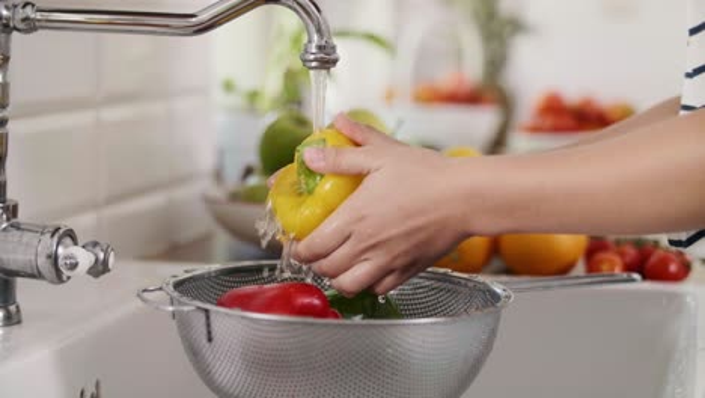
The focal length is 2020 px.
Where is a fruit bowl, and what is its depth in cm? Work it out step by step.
Pixel: (445, 124)
Endpoints: (384, 118), (496, 125)
Size in the image = √((496 − 384)² + (125 − 118)²) = 112 px
Real size ≈ 19.6 cm
Depth = focal length × real size / size in the image = 2020 × 19.6 / 112 = 353.5 cm
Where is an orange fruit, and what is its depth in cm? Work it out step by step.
Pixel: (541, 252)
Endpoints: (499, 254), (583, 252)
Size in the image = √((583 − 499)² + (254 − 252)²) = 84 px
Real size ≈ 8.8 cm
Depth = focal length × real size / size in the image = 2020 × 8.8 / 84 = 211.6 cm
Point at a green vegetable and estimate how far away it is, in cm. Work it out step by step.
Pixel: (363, 306)
Endpoints: (329, 300), (399, 311)
Size in the image = √((399 − 329)² + (311 − 300)²) = 71 px
Real size ≈ 5.6 cm
Depth = focal length × real size / size in the image = 2020 × 5.6 / 71 = 159.3 cm
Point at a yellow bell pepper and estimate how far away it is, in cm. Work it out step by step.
Pixel: (309, 189)
Endpoints: (285, 237), (341, 133)
Size in the image = √((341 − 285)² + (237 − 133)²) = 118 px
Real size ≈ 8.8 cm
Depth = focal length × real size / size in the image = 2020 × 8.8 / 118 = 150.6 cm
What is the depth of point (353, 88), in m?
3.982
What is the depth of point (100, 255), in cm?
159.4
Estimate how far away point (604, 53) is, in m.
4.541
